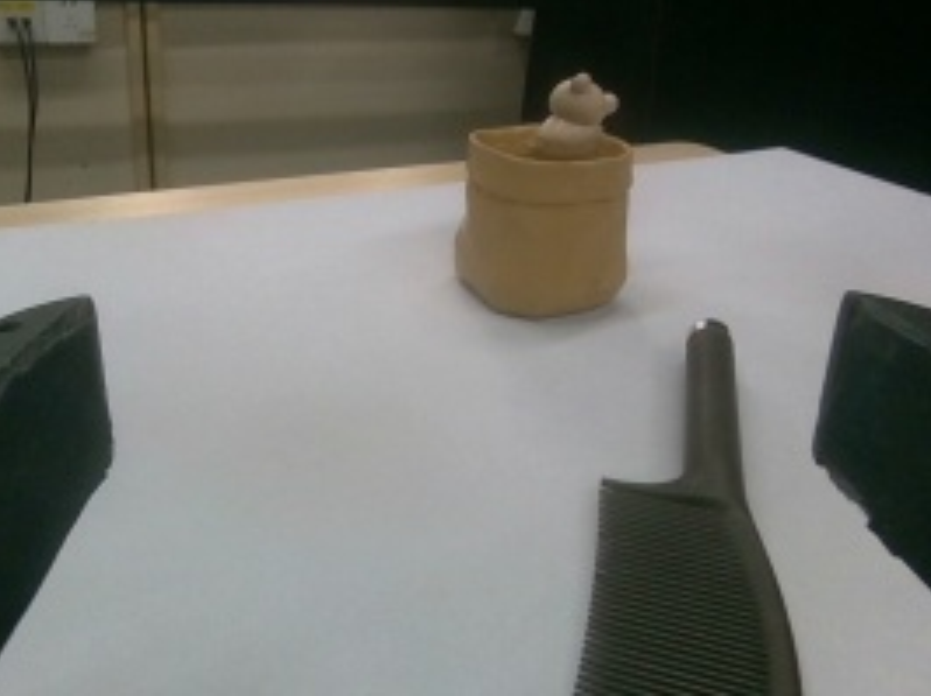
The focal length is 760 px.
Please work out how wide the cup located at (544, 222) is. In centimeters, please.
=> 7.4
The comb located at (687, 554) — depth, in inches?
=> 8.6
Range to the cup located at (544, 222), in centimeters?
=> 33.6
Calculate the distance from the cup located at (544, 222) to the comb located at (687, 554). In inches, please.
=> 6.2
